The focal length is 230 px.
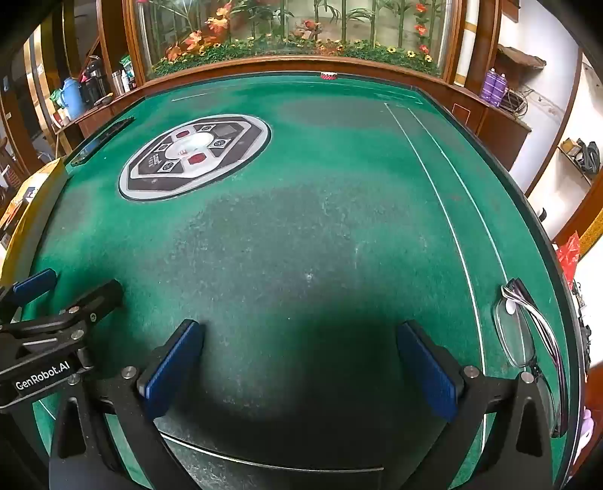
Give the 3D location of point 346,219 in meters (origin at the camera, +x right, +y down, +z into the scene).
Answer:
(0.032, -0.023, 0.157)

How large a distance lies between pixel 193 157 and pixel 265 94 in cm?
23.1

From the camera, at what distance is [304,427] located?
0.276 ft

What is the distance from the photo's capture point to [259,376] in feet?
0.324

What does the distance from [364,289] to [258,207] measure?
0.306 ft

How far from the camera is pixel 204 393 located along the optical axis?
92 millimetres

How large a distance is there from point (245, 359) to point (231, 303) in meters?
0.032

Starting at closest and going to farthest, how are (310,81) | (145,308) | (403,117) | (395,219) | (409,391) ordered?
1. (409,391)
2. (145,308)
3. (395,219)
4. (403,117)
5. (310,81)

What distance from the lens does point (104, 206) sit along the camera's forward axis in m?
0.176

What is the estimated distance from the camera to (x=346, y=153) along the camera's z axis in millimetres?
210

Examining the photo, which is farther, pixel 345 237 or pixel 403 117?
pixel 403 117

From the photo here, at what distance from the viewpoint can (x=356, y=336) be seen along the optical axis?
0.111 m

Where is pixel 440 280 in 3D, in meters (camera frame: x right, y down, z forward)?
(0.090, 0.017, 0.129)

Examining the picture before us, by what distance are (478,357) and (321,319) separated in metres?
0.101

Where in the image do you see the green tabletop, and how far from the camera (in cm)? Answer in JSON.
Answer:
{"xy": [302, 226], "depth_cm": 15.4}

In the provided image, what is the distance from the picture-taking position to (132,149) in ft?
0.812

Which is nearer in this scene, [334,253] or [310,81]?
[334,253]

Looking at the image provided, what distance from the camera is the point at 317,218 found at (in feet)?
0.518

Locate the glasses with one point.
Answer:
(524, 332)
